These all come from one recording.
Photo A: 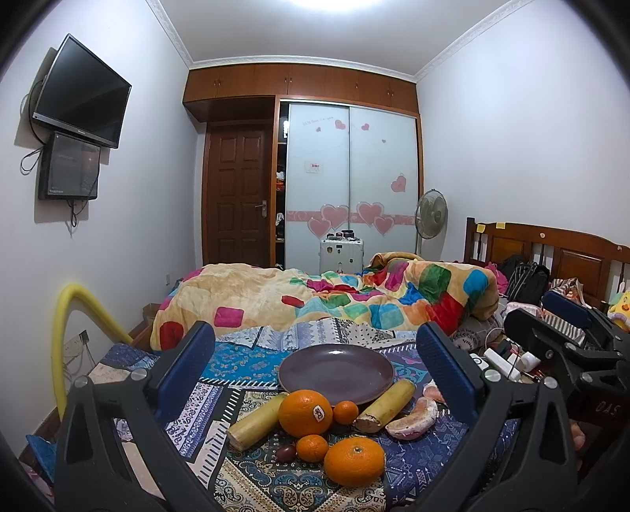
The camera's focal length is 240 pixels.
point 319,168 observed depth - 2.2 m.
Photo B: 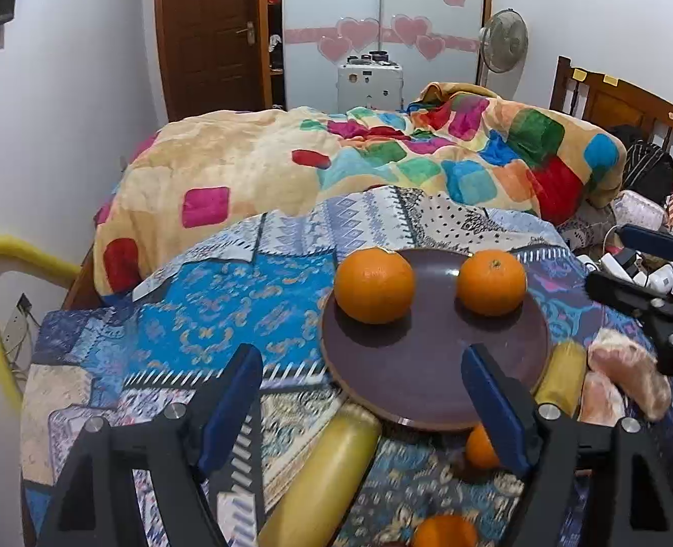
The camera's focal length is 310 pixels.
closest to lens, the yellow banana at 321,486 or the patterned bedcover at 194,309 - The yellow banana.
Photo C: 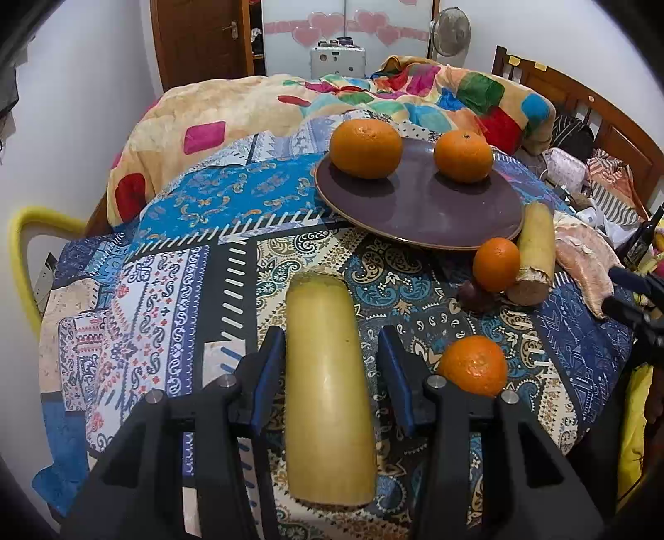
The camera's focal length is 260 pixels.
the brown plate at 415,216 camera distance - 0.2 m.
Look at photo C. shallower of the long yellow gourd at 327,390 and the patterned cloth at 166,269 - The long yellow gourd.
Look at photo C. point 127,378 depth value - 0.1 m.
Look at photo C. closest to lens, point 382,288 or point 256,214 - Point 382,288.
